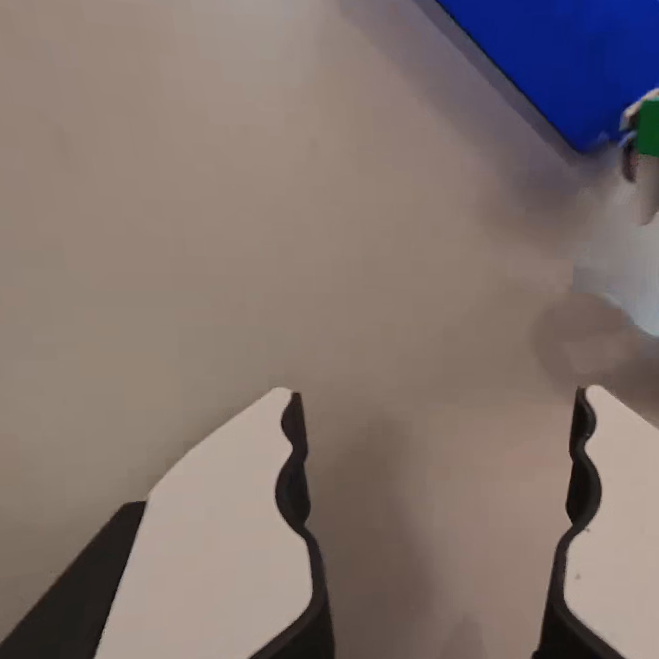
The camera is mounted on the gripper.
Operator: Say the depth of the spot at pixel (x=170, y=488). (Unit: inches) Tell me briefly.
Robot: The depth is 3.8 in.
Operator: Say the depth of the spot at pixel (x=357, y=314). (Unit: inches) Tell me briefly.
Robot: The depth is 9.4 in.
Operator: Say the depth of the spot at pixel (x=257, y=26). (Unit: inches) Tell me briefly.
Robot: The depth is 13.3 in.
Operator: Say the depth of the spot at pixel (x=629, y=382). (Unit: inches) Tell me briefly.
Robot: The depth is 11.0 in.
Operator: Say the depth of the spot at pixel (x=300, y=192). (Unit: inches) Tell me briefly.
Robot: The depth is 10.7 in.
